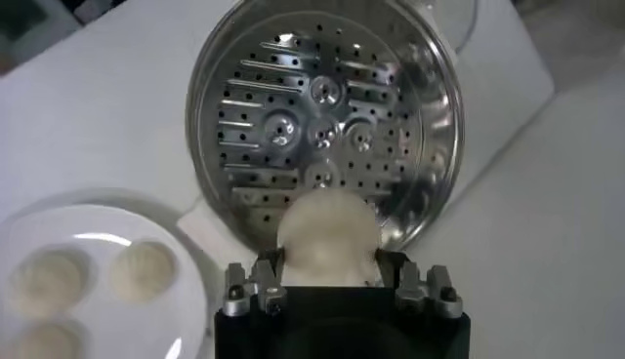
* **less depth (the baozi located at (327, 234) vs the point at (479, 247)):** the baozi located at (327, 234)
* **the point at (120, 19) vs the point at (491, 142) farther:** the point at (491, 142)
* **the point at (498, 212) depth estimate:** 23.4 inches
* **camera-to-point at (33, 120) distance:** 16.2 inches
* **distance from camera to the point at (51, 172):** 16.5 inches
* **Distance (the point at (479, 247), the baozi located at (327, 234)):** 18.3 inches
* **the point at (90, 301) camera depth:** 17.4 inches
* **estimated 3D distance, the point at (33, 120) to the point at (51, 172):** 2.7 inches
